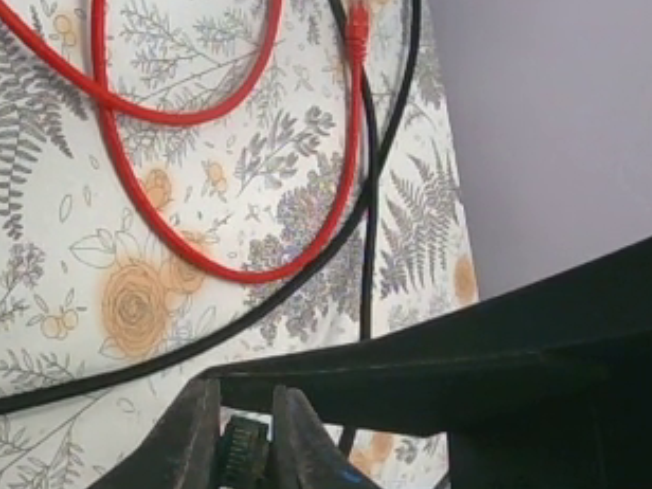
What distance is the point at (x=320, y=164) from the camera at in inches? A rough figure will do.
20

Between the point at (x=267, y=43) and the point at (x=320, y=164), how far is it in inches? A rough figure will do.
3

Determine whether the point at (x=517, y=310) is positioned at a distance of less than 4 in from the camera. True or false?
False

I want to know how far the point at (x=352, y=15) is from the camera. I need it in inches. A rough figure will do.
21

the depth at the point at (x=102, y=172) in inches? A rough figure will do.
14

